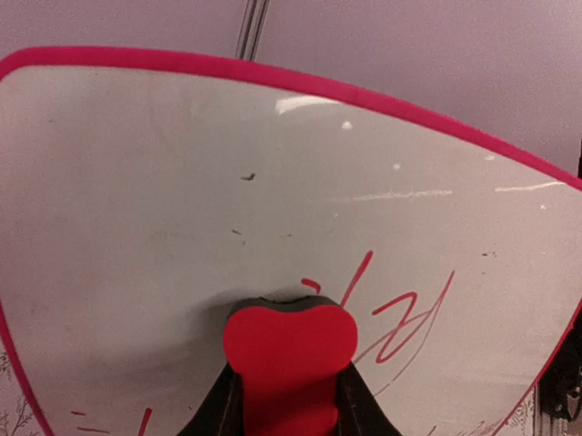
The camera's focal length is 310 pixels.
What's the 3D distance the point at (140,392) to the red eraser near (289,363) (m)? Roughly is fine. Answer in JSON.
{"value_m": 0.06}
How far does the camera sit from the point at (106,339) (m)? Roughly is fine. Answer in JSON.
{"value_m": 0.09}
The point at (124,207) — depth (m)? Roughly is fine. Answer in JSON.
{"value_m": 0.07}
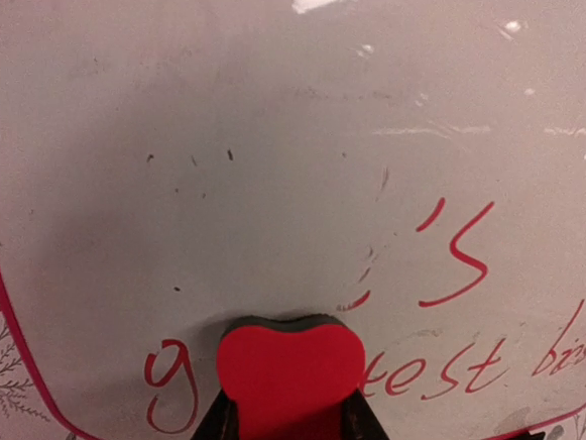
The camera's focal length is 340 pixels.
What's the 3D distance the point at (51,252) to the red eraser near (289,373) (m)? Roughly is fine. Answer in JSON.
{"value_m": 0.08}
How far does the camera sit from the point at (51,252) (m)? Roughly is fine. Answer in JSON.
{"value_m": 0.09}
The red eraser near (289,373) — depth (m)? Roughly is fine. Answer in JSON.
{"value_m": 0.08}
